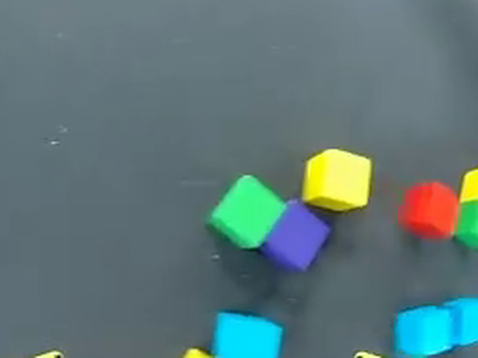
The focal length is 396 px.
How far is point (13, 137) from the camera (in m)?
0.223
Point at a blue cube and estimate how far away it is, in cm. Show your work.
Pixel: (247, 342)
Edge pixels: (213, 339), (281, 350)
Size in pixels = √((281 − 213)² + (350 − 339)²) = 69 px
Real size ≈ 3.9 cm
Depth = focal length × real size ÷ size in pixels = 396 × 3.9 ÷ 69 = 22.4 cm
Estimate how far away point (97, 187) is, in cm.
23.2
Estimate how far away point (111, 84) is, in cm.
23.9
